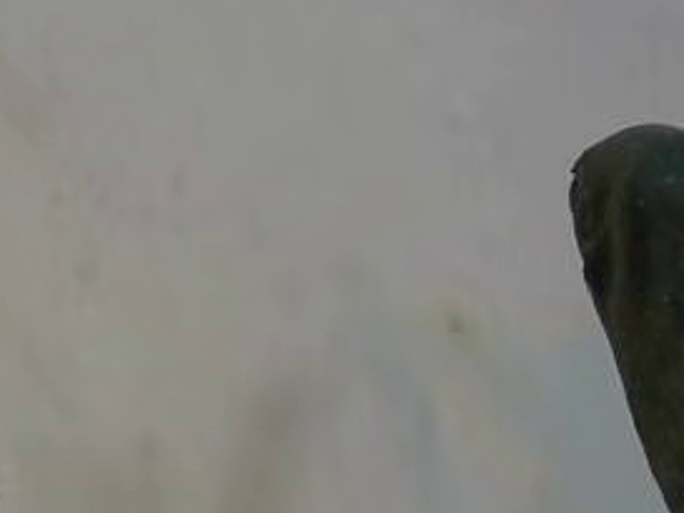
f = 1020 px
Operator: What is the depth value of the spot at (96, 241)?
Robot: Roughly 0.420 m.
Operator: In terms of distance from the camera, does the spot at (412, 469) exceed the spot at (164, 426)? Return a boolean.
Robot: False
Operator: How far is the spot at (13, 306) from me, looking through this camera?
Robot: Roughly 0.554 m.
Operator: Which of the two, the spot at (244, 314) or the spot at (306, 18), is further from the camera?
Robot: The spot at (244, 314).
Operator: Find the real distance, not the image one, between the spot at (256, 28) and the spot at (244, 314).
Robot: Roughly 0.115 m.
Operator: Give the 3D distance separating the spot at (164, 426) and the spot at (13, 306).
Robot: Roughly 0.149 m.
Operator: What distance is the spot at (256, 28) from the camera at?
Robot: Roughly 0.262 m.
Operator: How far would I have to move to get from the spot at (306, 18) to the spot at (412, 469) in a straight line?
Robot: Roughly 0.136 m.
